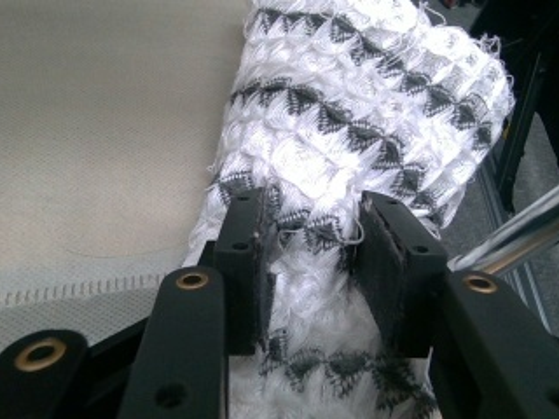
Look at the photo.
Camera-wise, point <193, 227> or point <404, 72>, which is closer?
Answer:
That's point <404, 72>.
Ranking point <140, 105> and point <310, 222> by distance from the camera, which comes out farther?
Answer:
Point <140, 105> is further away.
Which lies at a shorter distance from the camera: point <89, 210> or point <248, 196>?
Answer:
Point <248, 196> is closest.
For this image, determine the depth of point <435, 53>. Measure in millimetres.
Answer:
I'd estimate 104 millimeters.
